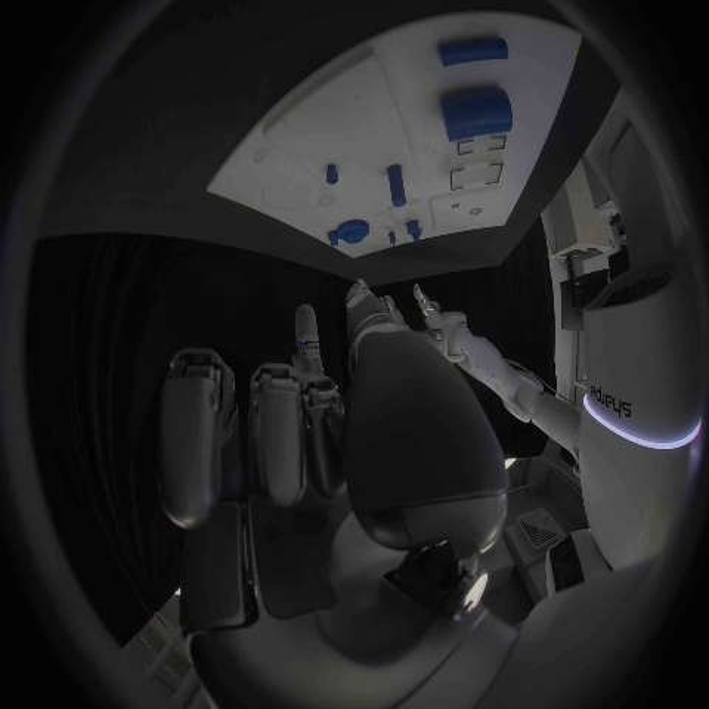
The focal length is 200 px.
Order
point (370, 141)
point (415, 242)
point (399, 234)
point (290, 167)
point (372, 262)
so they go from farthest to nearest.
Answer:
point (372, 262) → point (415, 242) → point (399, 234) → point (290, 167) → point (370, 141)

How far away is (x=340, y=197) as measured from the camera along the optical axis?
248 mm

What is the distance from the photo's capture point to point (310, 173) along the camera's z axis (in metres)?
0.18

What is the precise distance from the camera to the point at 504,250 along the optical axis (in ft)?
1.60

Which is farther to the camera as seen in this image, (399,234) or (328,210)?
(399,234)

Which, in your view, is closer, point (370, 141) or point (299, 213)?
point (370, 141)

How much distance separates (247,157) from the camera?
0.15 metres

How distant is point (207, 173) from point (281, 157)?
9.0 cm

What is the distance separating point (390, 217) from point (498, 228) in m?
0.28

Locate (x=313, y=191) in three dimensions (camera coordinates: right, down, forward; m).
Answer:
(-0.048, -0.176, 0.232)

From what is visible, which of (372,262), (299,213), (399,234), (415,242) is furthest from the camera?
(372,262)

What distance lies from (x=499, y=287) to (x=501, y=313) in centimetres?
16.3

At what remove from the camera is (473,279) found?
4.229ft

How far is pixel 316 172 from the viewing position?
0.18m

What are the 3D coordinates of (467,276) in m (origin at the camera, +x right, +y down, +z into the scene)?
(0.869, -0.458, 1.280)

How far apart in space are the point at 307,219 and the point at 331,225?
47 millimetres

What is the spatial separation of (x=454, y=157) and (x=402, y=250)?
13.33 inches

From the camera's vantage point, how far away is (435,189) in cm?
24.0

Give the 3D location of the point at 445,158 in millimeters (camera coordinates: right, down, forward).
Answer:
(116, -190, 180)

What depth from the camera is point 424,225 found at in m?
0.34

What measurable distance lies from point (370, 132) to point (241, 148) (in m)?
0.13

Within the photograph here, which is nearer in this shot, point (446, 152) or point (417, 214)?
point (446, 152)

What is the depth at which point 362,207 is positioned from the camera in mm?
281
